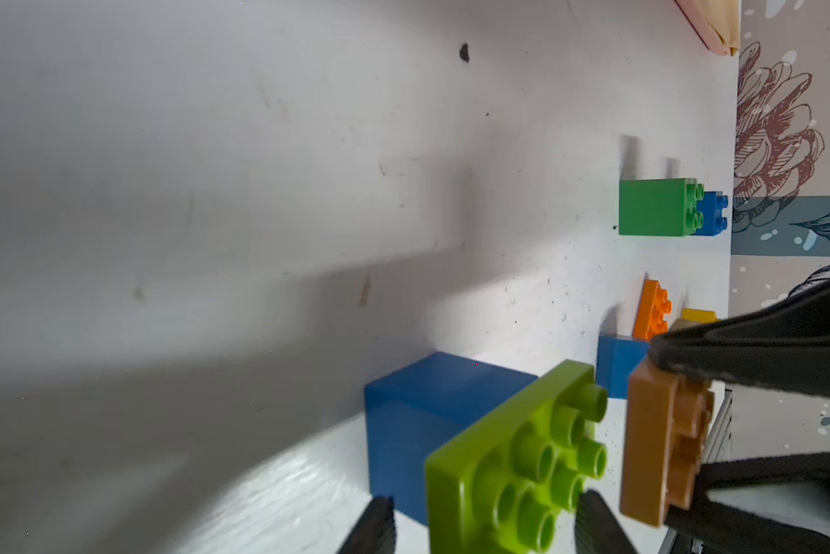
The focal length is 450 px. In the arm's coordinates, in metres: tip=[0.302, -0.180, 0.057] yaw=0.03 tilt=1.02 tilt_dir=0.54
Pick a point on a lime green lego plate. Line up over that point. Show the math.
Lime green lego plate: at (508, 491)
Where the gripper would land: (482, 512)
Error right in the image ≈ -0.001 m
Error up in the image ≈ 0.007 m
Image right, in the arm's axes = (cos(yaw), sin(yaw)) = (cos(0.03), sin(0.03)) = (1.000, 0.030)
Image up, in the arm's axes = (-sin(yaw), cos(yaw)) = (-0.030, 1.000)
Move = error right × image right + error up × image up = -0.001 × (1.000, 0.030) + 0.007 × (-0.030, 1.000) = (-0.001, 0.007) m
New position = tip + move = (0.302, -0.180) + (-0.001, 0.007) = (0.301, -0.173) m
Length of the move = √((-0.001)² + 0.007²) = 0.007 m
Lined up to begin with (within 0.02 m)? 0.007 < 0.02, so yes
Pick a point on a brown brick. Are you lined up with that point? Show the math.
Brown brick: at (664, 448)
Where the gripper would land: (482, 512)
Error right in the image ≈ 0.032 m
Error up in the image ≈ 0.008 m
Image right, in the arm's axes = (cos(yaw), sin(yaw)) = (cos(0.03), sin(0.03)) = (1.000, 0.030)
Image up, in the arm's axes = (-sin(yaw), cos(yaw)) = (-0.030, 1.000)
Move = error right × image right + error up × image up = 0.032 × (1.000, 0.030) + 0.008 × (-0.030, 1.000) = (0.032, 0.009) m
New position = tip + move = (0.302, -0.180) + (0.032, 0.009) = (0.334, -0.171) m
Length of the move = √(0.032² + 0.009²) = 0.033 m
Lined up (within 0.02 m)? 0.033 ≥ 0.02, so no
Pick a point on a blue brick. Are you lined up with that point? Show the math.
Blue brick: at (425, 415)
Where the gripper would land: (482, 512)
Error right in the image ≈ 0.007 m, after correcting for the viewing angle (in raw pixels, the point is left of the landing spot)
Error up in the image ≈ 0.013 m
Image right, in the arm's axes = (cos(yaw), sin(yaw)) = (cos(0.03), sin(0.03)) = (1.000, 0.030)
Image up, in the arm's axes = (-sin(yaw), cos(yaw)) = (-0.030, 1.000)
Move = error right × image right + error up × image up = 0.007 × (1.000, 0.030) + 0.013 × (-0.030, 1.000) = (0.007, 0.013) m
New position = tip + move = (0.302, -0.180) + (0.007, 0.013) = (0.309, -0.167) m
Length of the move = √(0.007² + 0.013²) = 0.015 m
Lined up (within 0.02 m)? 0.015 < 0.02, so yes
